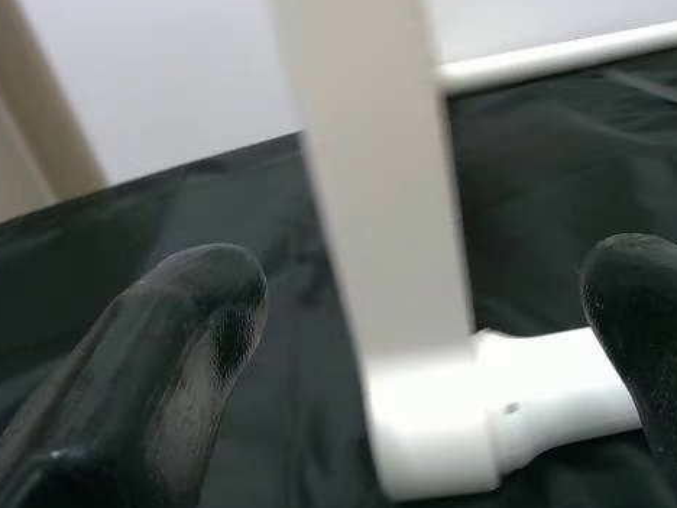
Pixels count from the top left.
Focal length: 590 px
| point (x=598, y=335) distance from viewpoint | 3.8 inches |
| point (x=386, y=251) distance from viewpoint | 7.1 inches |
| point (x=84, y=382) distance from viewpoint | 2.5 inches |
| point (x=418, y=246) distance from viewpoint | 7.1 inches |
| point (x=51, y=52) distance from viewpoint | 24.3 inches |
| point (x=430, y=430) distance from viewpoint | 7.5 inches |
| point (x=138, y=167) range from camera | 27.0 inches |
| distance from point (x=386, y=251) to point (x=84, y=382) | 4.9 inches |
